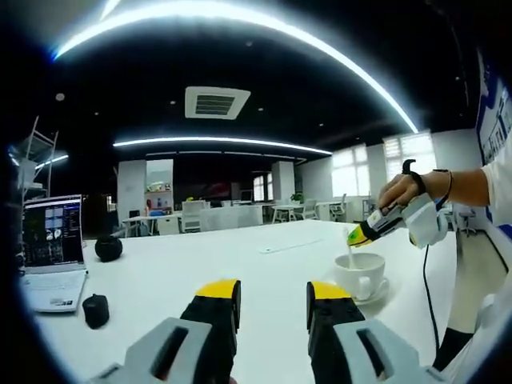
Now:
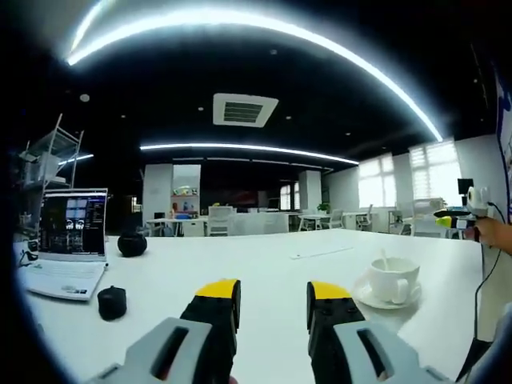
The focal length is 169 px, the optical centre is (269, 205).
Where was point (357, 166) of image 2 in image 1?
[330, 156]
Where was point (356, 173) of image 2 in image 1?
[329, 163]
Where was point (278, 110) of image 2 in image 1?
[250, 101]
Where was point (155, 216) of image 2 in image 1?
[130, 214]
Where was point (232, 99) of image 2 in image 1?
[204, 92]
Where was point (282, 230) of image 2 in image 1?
[256, 223]
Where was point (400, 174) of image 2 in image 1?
[374, 164]
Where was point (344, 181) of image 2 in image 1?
[317, 171]
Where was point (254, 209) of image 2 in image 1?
[228, 202]
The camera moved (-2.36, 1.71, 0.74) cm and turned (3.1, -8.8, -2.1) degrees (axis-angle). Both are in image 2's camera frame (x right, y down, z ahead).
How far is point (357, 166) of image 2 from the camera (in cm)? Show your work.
Same point in image 1: (330, 156)
Lens distortion: too large to triangulate
Depth by eye ~ 543.3 cm
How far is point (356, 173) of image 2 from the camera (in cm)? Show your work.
Same point in image 1: (329, 163)
Lens distortion: too large to triangulate
Depth by eye ~ 549.5 cm
